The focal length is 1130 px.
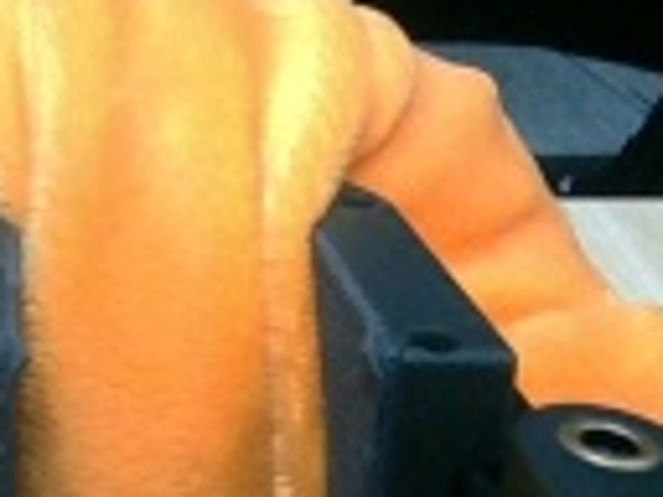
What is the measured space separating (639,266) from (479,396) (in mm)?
517

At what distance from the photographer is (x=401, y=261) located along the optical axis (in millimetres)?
96

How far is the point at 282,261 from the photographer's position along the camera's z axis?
0.331ft

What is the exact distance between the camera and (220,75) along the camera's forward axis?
0.370ft

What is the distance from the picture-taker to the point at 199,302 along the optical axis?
0.10 meters

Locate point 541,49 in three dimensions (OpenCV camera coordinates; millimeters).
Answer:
(263, -263, 1590)

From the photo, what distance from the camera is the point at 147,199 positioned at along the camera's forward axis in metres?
0.10

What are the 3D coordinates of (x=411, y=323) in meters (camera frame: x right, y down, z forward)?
(0.005, 0.005, 0.086)

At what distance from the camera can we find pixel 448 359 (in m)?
0.08

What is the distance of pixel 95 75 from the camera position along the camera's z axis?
0.340ft

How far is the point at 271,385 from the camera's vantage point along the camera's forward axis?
96mm

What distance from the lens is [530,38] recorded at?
1.57 meters

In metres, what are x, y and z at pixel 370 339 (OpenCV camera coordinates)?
(0.002, 0.007, 0.085)

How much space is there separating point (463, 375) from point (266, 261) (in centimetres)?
2.4
